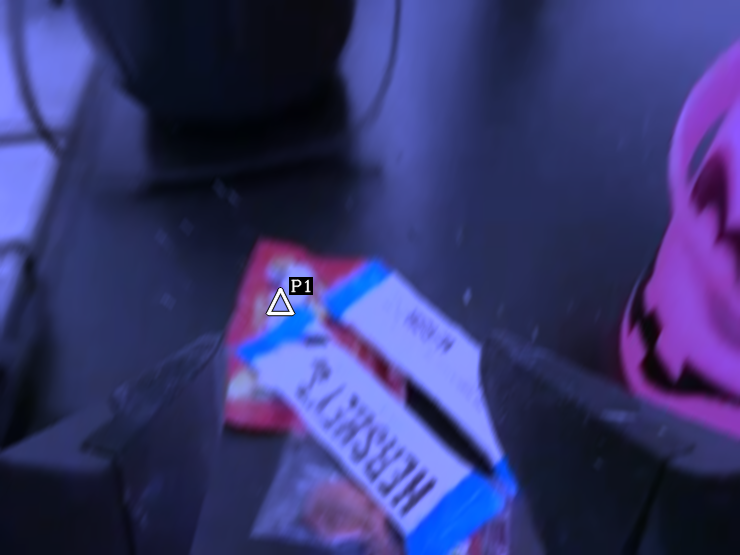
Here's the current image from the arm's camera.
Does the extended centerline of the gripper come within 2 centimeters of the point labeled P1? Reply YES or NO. NO.
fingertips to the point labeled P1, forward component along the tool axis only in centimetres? Roughly 8.8 centimeters.
